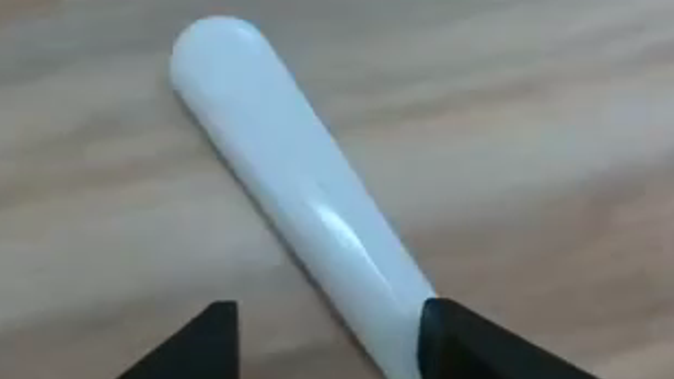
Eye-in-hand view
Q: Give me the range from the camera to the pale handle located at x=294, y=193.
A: Approximately 4 in.
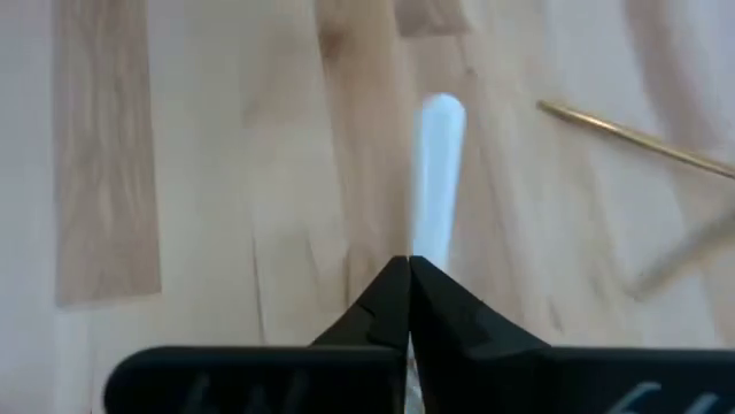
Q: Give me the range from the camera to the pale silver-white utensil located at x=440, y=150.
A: Approximately 8 in.
